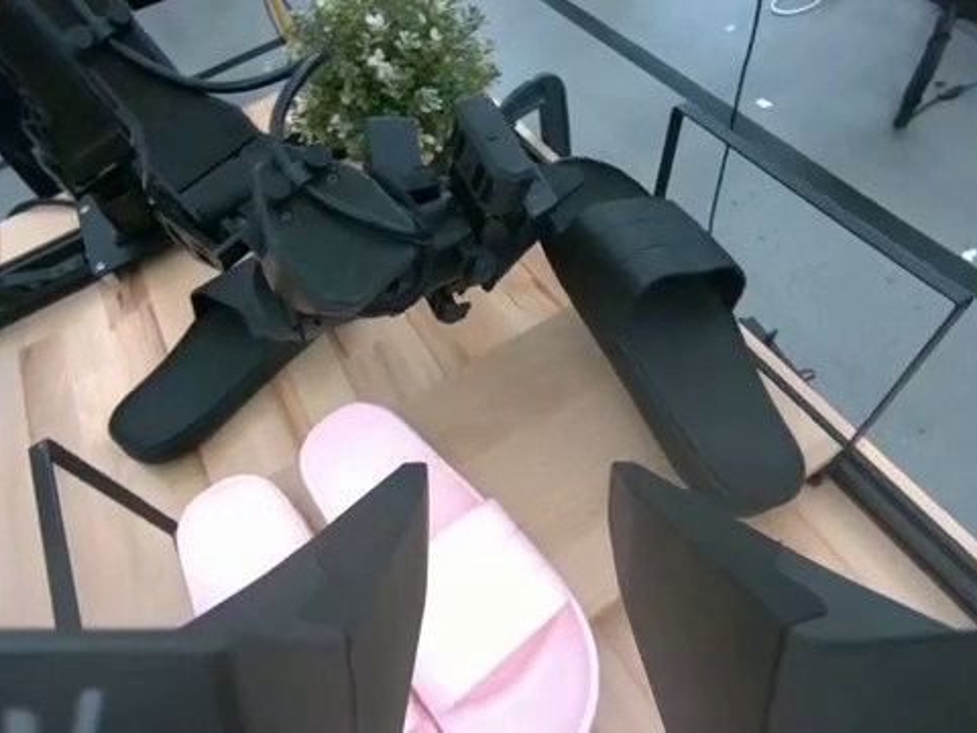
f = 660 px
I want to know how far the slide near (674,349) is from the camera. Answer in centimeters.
41
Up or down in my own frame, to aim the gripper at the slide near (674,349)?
down
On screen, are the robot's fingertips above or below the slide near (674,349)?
below
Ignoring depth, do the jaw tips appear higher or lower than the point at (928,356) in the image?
lower
